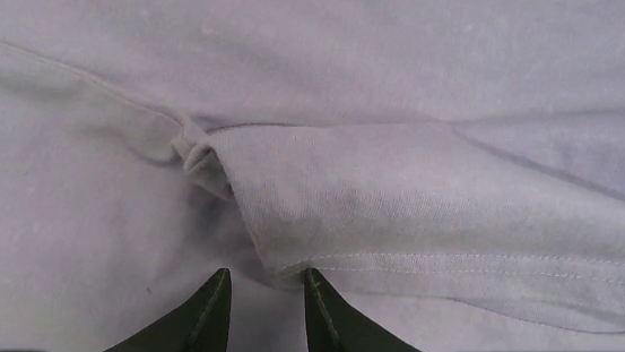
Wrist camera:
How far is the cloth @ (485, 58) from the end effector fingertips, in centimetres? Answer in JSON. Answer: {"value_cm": 11.0}
